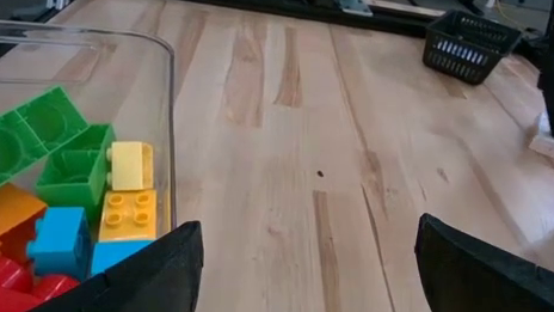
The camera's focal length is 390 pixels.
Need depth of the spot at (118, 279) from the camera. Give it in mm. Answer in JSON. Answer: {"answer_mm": 71}
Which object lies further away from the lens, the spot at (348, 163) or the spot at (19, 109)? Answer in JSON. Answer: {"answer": "spot at (348, 163)"}
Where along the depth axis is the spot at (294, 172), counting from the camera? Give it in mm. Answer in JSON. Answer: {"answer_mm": 335}
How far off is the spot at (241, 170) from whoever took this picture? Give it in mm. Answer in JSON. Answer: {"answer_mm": 327}
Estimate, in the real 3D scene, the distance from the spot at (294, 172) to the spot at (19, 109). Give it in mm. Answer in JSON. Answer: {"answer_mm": 201}
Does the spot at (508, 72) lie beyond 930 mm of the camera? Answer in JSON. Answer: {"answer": false}
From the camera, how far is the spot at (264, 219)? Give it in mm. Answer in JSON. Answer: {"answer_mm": 288}
